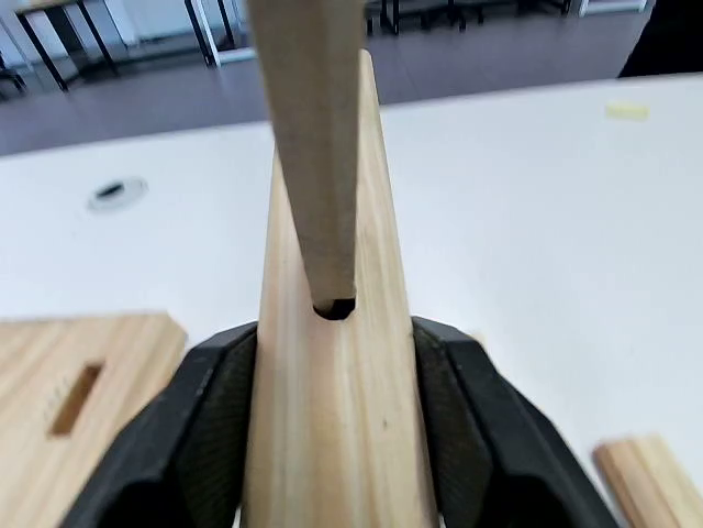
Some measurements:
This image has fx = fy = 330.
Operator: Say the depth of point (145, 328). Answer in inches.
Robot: 5.5 in
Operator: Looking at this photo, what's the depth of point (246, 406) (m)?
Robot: 0.077 m
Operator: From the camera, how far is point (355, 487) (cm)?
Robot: 6.9 cm
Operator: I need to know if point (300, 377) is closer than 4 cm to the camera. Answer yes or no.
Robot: No
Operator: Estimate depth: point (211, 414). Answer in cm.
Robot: 6.1 cm
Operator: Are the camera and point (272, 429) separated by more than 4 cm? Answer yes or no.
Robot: Yes
